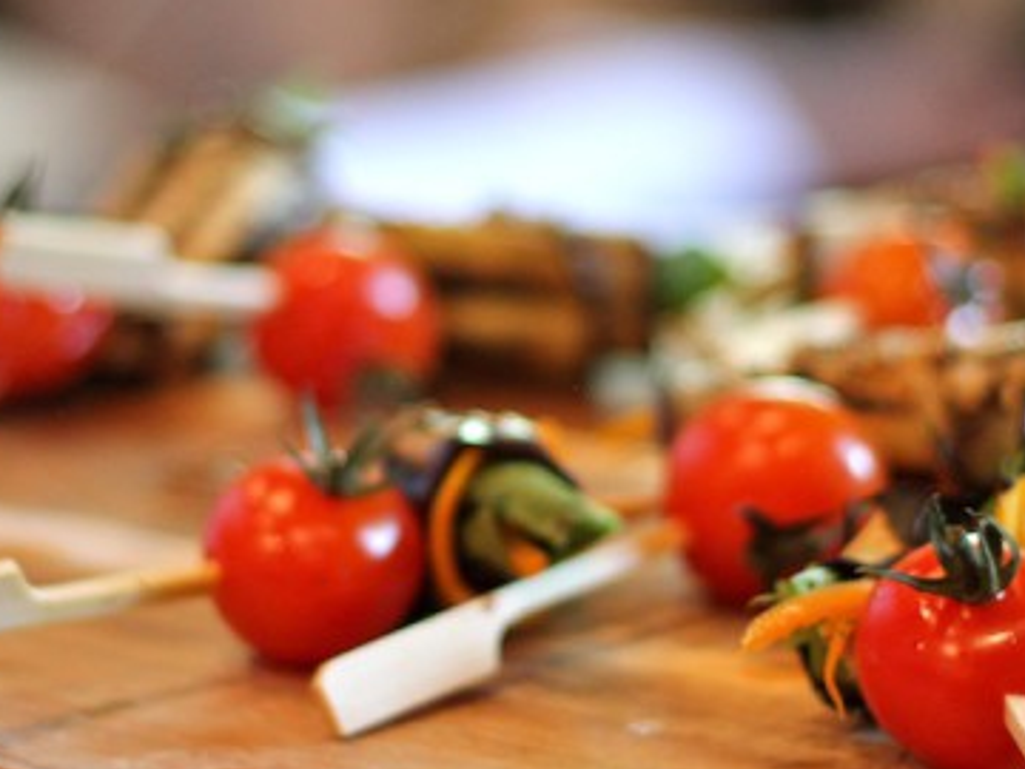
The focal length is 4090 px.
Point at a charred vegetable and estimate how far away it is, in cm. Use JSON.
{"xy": [488, 499], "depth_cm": 50.6}
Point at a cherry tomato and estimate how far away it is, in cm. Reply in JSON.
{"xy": [975, 665], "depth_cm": 45.2}
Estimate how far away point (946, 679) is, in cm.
45.3
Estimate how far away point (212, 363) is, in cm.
62.9
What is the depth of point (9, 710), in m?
0.477
